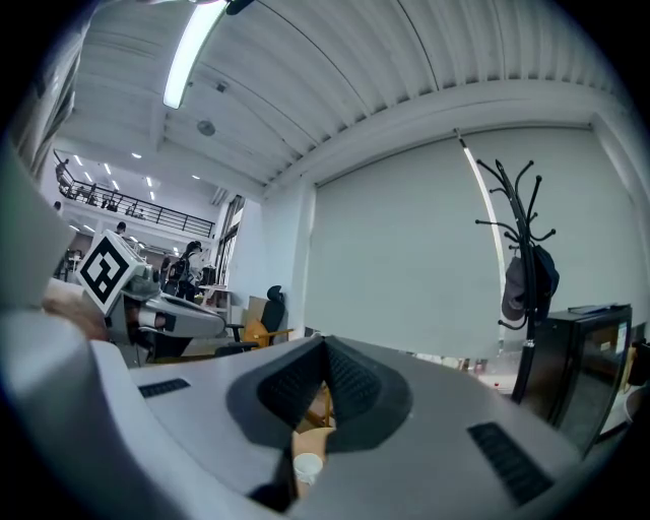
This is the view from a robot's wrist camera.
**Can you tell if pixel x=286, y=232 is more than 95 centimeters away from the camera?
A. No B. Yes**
B

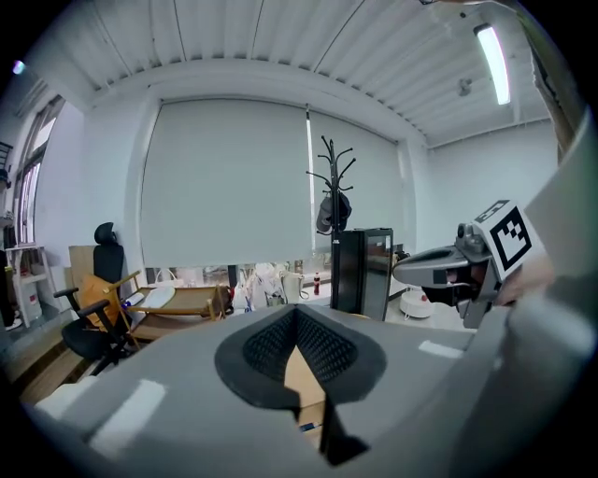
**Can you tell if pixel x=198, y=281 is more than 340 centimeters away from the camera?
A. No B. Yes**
A

